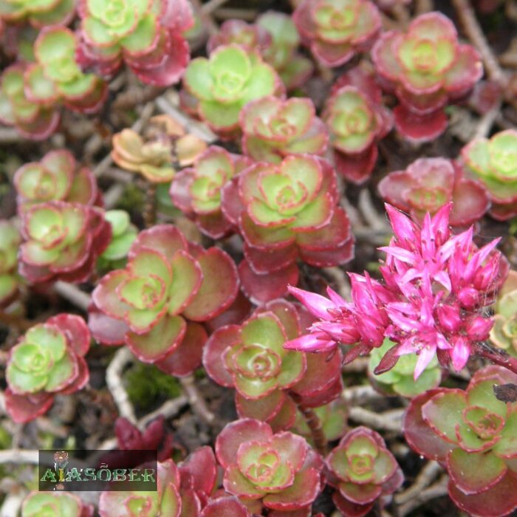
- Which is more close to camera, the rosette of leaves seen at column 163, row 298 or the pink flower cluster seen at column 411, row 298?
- The closer one is the pink flower cluster.
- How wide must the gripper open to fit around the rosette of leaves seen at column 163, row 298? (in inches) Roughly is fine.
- I'd say 1in.
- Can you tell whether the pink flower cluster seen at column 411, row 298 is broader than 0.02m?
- Yes.
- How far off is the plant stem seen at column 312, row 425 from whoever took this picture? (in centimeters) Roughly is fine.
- About 20cm from the camera.
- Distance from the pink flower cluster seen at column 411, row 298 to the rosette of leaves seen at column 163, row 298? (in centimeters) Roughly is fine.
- Looks like 6cm.
